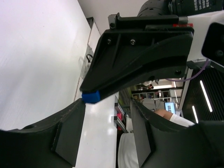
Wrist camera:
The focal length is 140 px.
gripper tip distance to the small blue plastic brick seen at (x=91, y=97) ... 2 centimetres.
